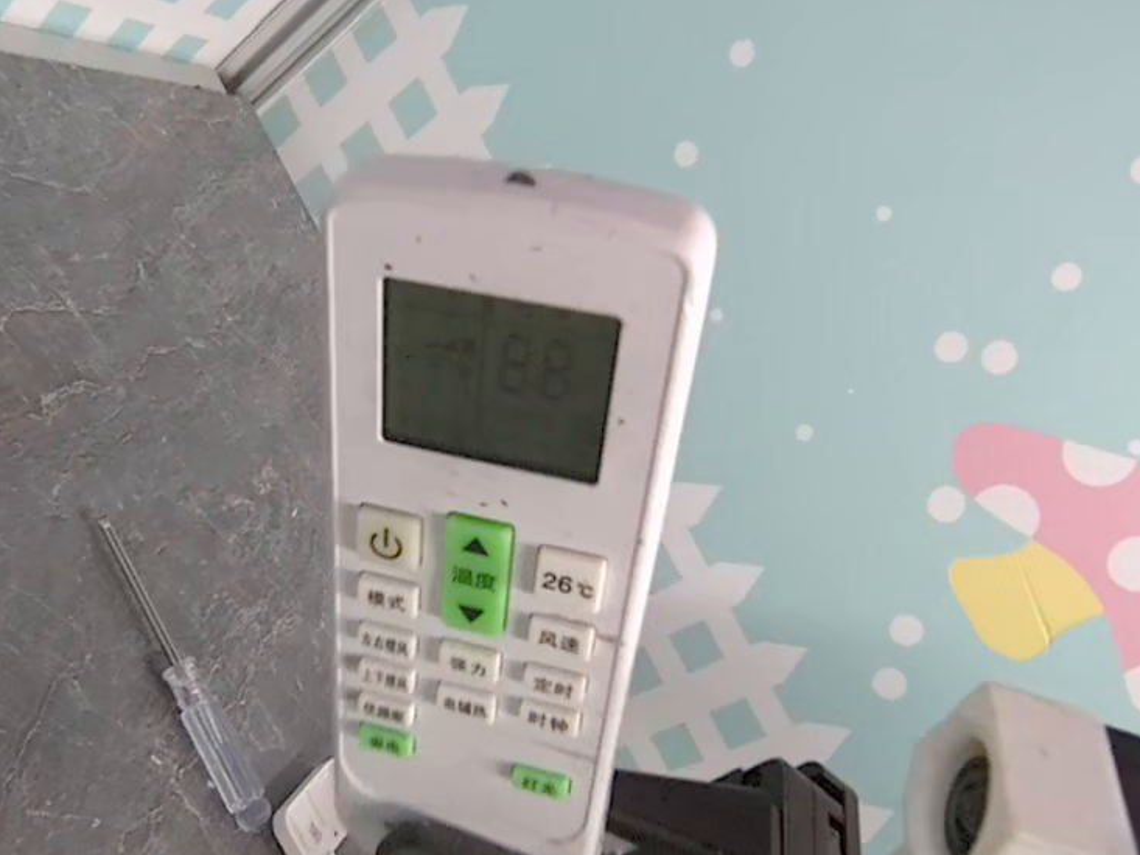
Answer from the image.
Width of the white remote control please. Give it in cm. Round it.
5 cm
how far away is the white remote control from the camera in this shot
Give it in cm. Round it.
14 cm
